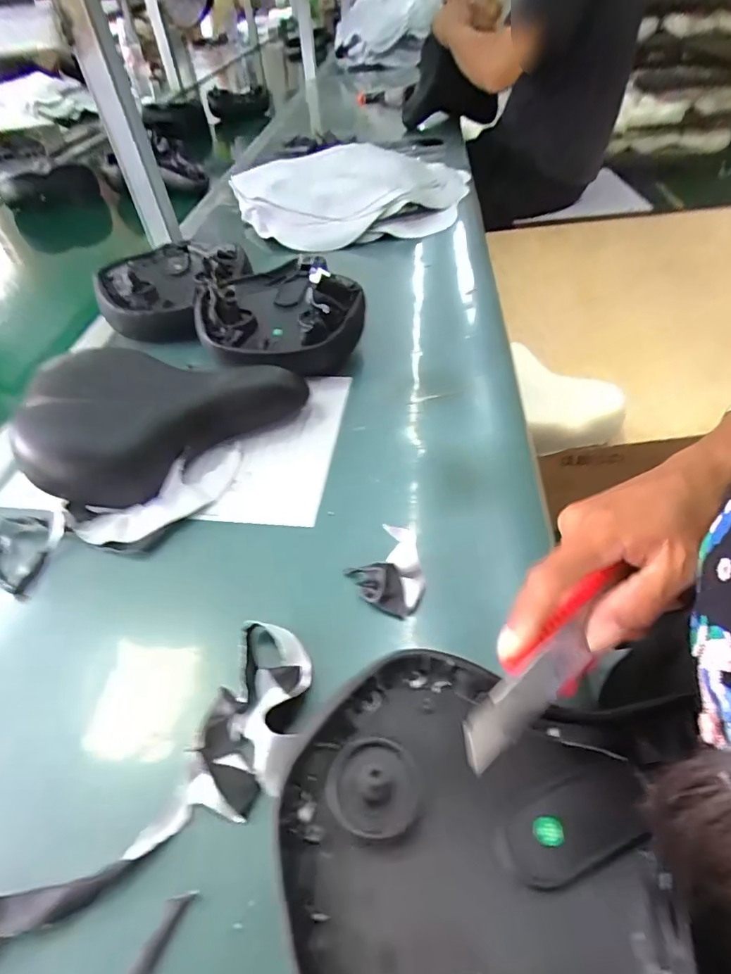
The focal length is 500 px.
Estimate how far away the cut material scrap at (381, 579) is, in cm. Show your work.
Edges: (415, 532), (361, 596)
Physical size ~ 6.0 cm
Apparent size = sqrt((415 - 361)**2 + (596 - 532)**2) = 84 px
Distance from the camera = focal length * physical size / apparent size = 500 * 6.0 / 84 = 35.7 cm
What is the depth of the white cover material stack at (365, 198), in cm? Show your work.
Edges: (240, 213), (470, 178)
Physical size ~ 40.2 cm
Apparent size = sqrt((470 - 240)**2 + (213 - 178)**2) = 233 px
Distance from the camera = focal length * physical size / apparent size = 500 * 40.2 / 233 = 86.3 cm
